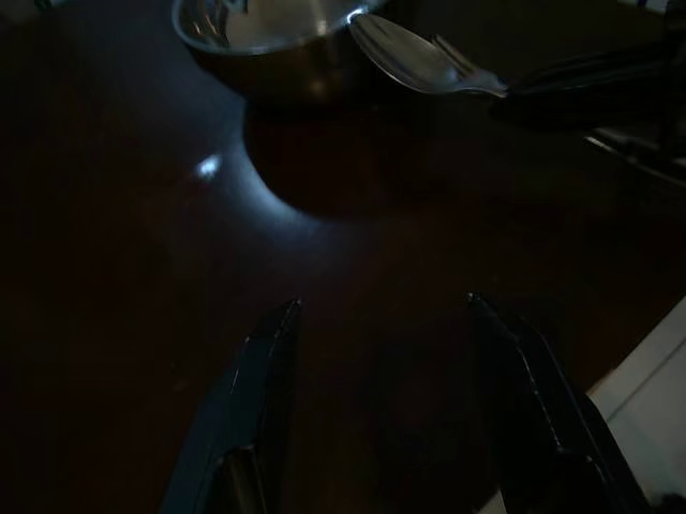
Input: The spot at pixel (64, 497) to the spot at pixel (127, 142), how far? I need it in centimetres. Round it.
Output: 25 centimetres
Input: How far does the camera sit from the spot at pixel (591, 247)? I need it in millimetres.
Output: 210 millimetres
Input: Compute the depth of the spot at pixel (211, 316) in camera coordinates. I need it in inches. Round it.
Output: 9 inches
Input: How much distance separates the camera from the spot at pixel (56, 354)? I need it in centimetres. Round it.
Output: 25 centimetres
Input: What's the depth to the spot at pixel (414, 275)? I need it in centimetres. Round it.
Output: 22 centimetres
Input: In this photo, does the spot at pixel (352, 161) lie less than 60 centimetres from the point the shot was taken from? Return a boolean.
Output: true
